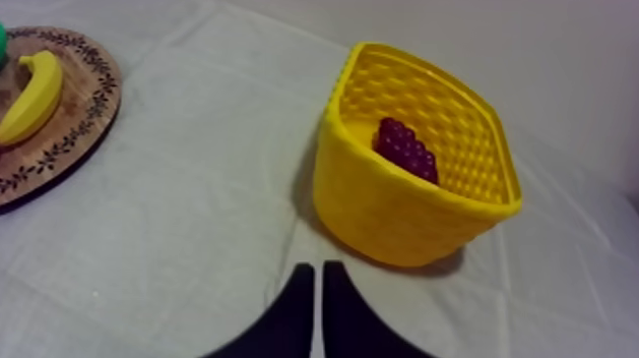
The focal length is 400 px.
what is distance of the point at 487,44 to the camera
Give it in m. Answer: Roughly 0.558 meters.
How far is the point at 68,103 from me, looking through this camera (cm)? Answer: Close to 31.6 centimeters.
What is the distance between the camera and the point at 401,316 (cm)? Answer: Depth: 29.6 centimeters.
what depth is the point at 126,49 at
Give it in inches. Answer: Its depth is about 16.7 inches.
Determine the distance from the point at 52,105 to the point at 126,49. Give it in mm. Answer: Close to 154 millimeters.
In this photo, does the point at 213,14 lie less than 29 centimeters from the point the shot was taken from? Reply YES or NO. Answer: NO.
